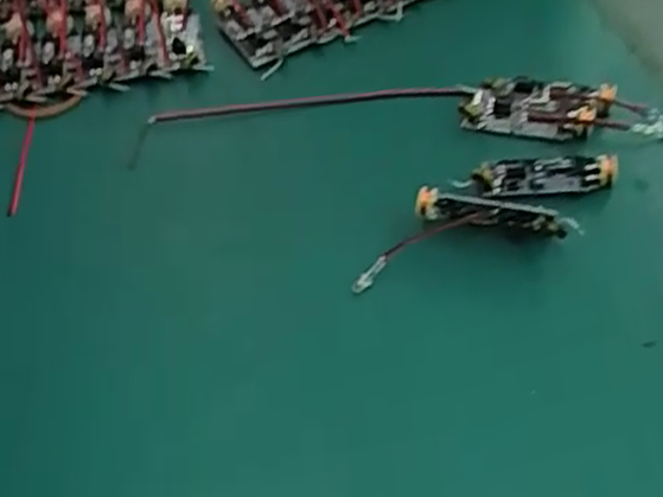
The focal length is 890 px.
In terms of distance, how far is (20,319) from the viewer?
1.368 feet

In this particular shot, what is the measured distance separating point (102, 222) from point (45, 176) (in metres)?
0.030

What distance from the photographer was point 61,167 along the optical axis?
1.126ft

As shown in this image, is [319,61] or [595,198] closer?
[595,198]

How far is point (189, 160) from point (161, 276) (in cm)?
7.9

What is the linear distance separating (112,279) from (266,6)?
5.32 inches

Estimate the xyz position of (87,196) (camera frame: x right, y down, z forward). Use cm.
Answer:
(-9.4, -2.0, 35.2)

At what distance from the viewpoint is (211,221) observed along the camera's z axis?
0.363 meters

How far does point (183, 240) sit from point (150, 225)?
0.016 m

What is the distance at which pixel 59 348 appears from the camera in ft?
1.420

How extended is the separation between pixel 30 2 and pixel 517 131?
0.210 m

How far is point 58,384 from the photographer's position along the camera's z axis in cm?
45.1

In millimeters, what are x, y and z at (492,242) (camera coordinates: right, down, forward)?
(51, -2, 277)

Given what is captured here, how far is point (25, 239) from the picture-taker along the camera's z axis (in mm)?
375

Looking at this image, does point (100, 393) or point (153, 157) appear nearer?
point (153, 157)

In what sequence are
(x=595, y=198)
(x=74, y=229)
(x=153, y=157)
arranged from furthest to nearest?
1. (x=74, y=229)
2. (x=153, y=157)
3. (x=595, y=198)

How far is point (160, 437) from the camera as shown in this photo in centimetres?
48.1

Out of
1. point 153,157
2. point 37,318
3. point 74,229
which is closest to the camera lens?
point 153,157

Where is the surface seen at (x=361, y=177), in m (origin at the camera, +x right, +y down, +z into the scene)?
(0.011, -0.027, 0.336)

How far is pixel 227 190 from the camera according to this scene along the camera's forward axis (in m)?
0.348

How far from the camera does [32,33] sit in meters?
0.364

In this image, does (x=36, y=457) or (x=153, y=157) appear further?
(x=36, y=457)

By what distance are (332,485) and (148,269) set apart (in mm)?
172
